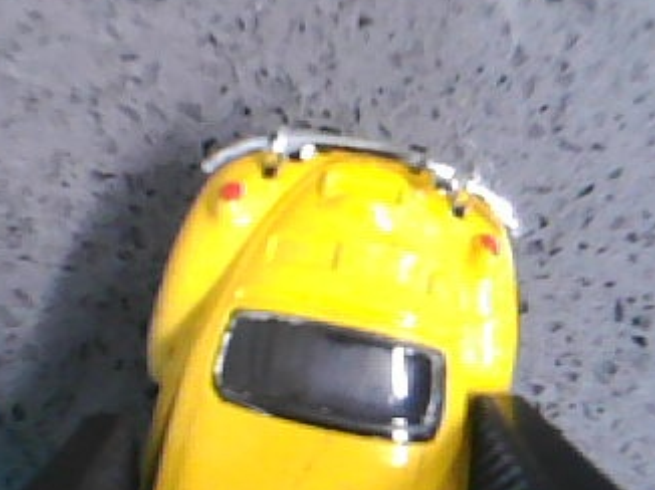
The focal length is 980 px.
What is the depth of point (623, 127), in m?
0.150
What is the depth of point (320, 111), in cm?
15.4
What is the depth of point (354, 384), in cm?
11.1
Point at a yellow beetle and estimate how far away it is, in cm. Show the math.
Pixel: (338, 308)
Edges: (151, 430), (464, 464)
Apparent span = √((464 - 151)² + (464 - 430)²) = 315 px
Real span ≈ 3.7 cm
Distance = focal length · real span / apparent span = 980 · 3.7 / 315 = 11.5 cm
